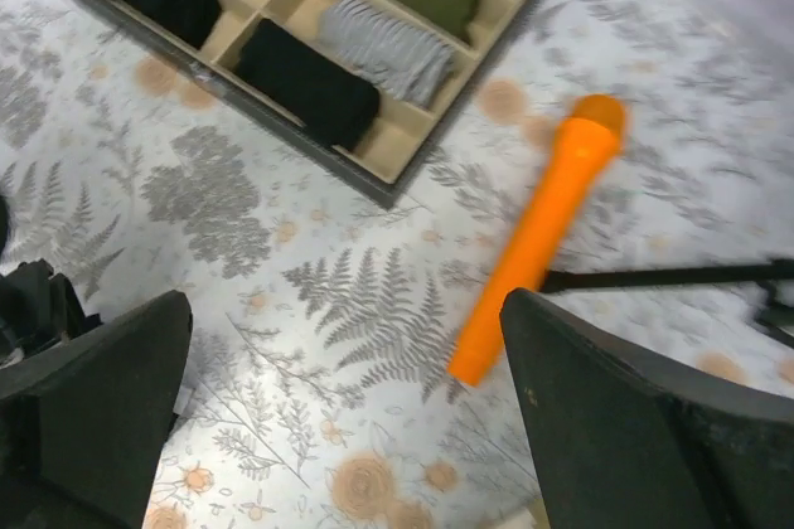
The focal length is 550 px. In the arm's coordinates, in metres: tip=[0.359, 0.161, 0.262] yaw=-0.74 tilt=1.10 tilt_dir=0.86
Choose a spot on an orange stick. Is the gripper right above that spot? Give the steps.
Orange stick: at (589, 137)
Spot straight below the gripper: (368, 337)
Gap right in the image: about 0.159 m
Gap up in the image: about 0.137 m
Image right, in the arm's axes = (cos(yaw), sin(yaw)) = (cos(-0.74), sin(-0.74)) = (0.738, -0.674)
Image up, in the arm's axes = (-sin(yaw), cos(yaw)) = (0.674, 0.738)
Move = gap right * image right + gap up * image up = 0.159 * (0.738, -0.674) + 0.137 * (0.674, 0.738) = (0.210, -0.006) m
New position = tip + move = (0.359, 0.161) + (0.210, -0.006) = (0.569, 0.155) m
Distance to move = sqrt(0.210^2 + (-0.006)^2) = 0.210 m
Lined up (within 0.02 m)? 0.210 >= 0.02, so no
